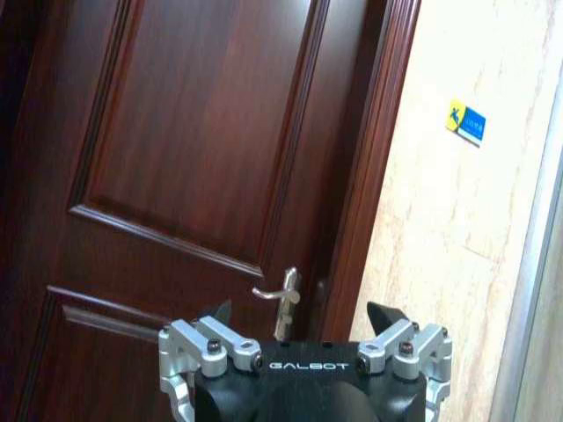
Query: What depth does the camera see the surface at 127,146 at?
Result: Close to 62.1 centimetres.
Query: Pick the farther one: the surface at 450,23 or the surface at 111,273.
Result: The surface at 450,23 is farther.
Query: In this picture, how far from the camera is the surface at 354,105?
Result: 72.4 centimetres.
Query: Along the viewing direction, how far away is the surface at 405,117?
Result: About 70.1 centimetres.
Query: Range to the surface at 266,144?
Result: 70.2 centimetres from the camera.
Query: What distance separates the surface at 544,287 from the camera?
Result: The surface at 544,287 sits about 76.8 centimetres away.
